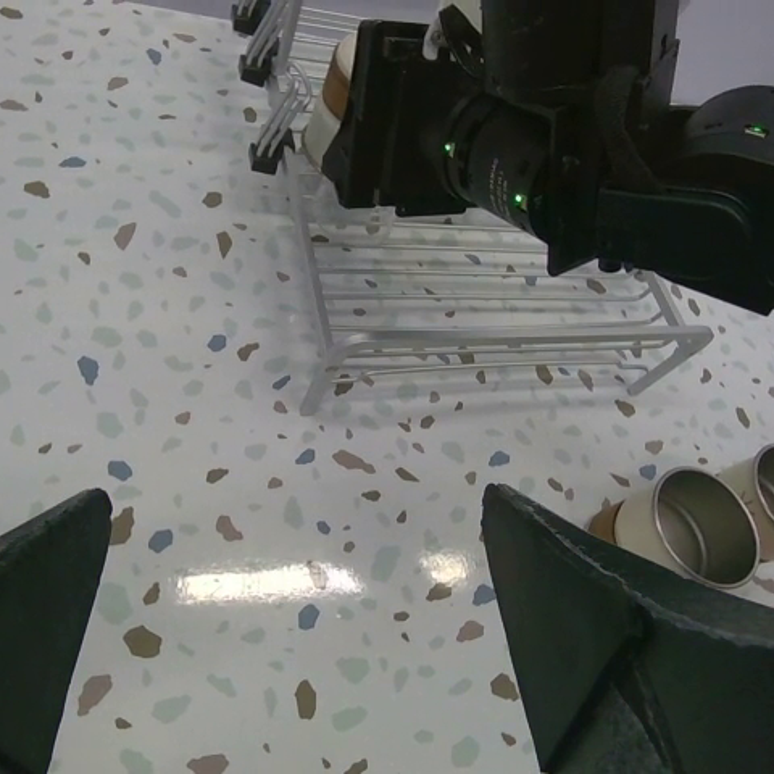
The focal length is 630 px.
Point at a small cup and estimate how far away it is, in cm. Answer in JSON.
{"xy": [689, 524], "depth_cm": 43.8}
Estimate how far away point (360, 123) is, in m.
0.35
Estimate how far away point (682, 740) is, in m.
0.07
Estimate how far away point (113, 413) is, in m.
0.40
